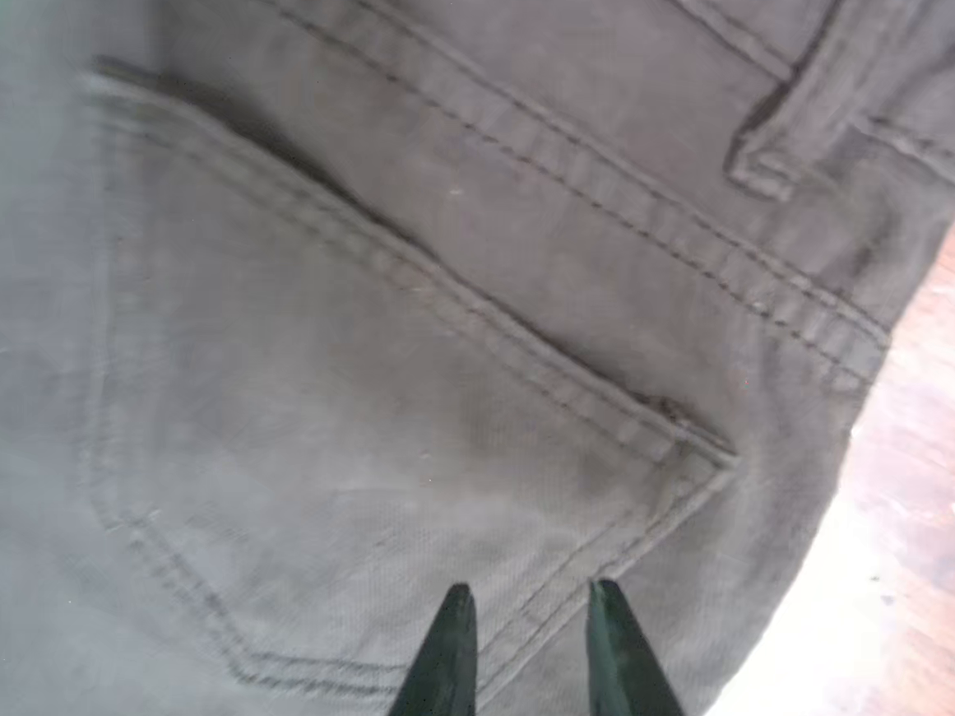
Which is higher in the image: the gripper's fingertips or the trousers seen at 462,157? The trousers seen at 462,157
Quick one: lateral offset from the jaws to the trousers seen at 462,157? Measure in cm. 2 cm to the left
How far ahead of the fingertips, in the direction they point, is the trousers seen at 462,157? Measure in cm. About 6 cm
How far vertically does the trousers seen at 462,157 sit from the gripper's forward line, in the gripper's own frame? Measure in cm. 6 cm up
